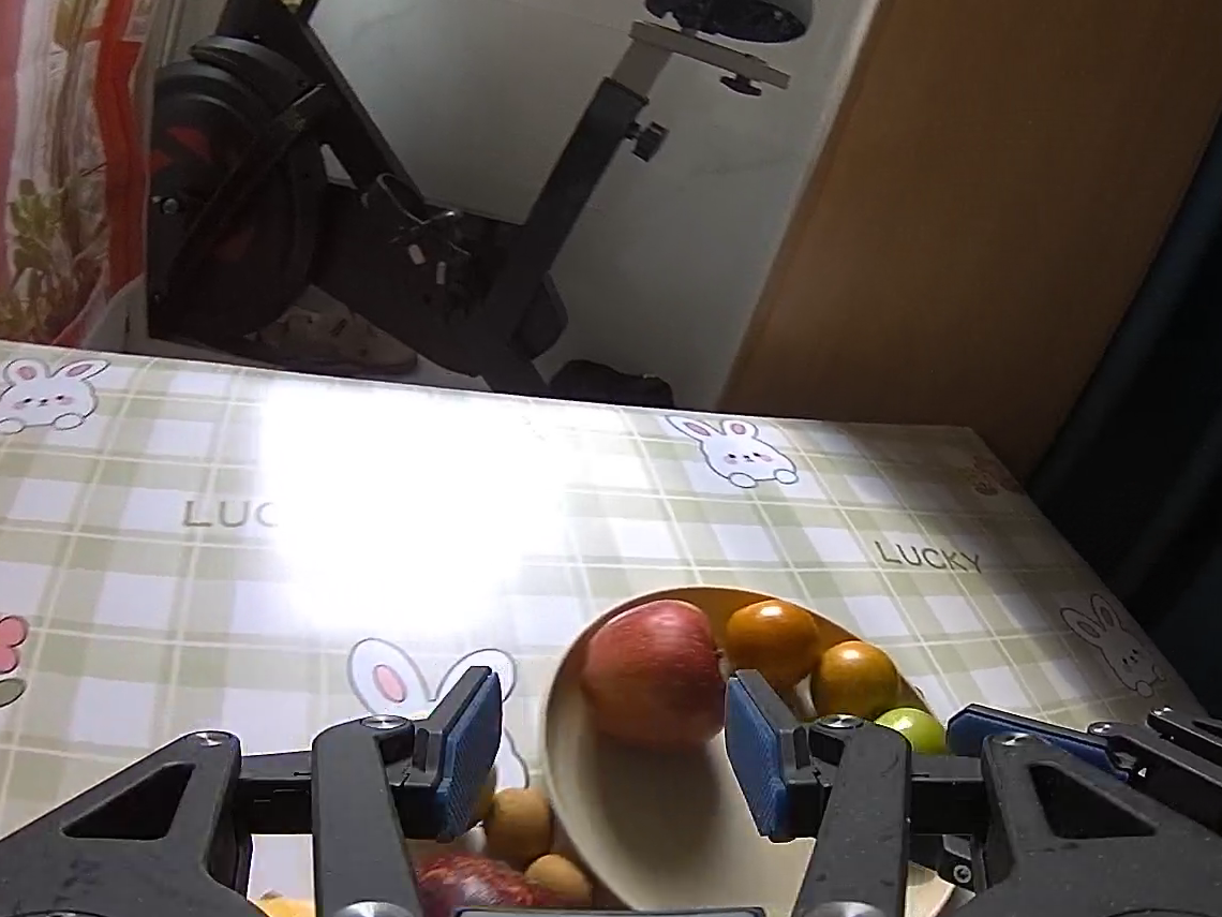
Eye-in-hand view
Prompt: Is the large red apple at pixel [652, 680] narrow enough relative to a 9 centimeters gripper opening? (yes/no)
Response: Yes

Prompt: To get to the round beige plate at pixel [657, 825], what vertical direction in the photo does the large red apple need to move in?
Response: Down

